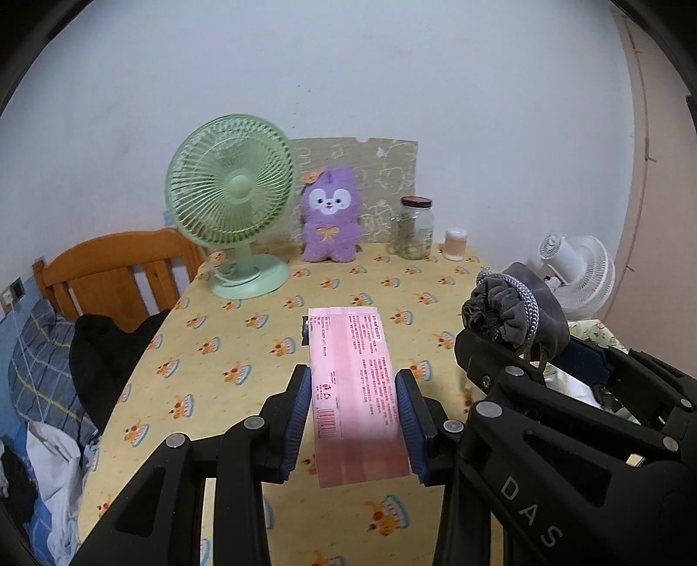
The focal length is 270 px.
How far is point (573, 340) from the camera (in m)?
0.099
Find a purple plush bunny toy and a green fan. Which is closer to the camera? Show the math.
Purple plush bunny toy: pixel (330, 203), depth ≈ 55.5 cm
Green fan: pixel (231, 175), depth ≈ 32.3 cm
Depths: 32.3 < 55.5
Answer: green fan
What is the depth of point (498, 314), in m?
0.112
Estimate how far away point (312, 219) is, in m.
0.567
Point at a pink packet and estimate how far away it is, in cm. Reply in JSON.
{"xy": [359, 441], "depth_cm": 10.0}
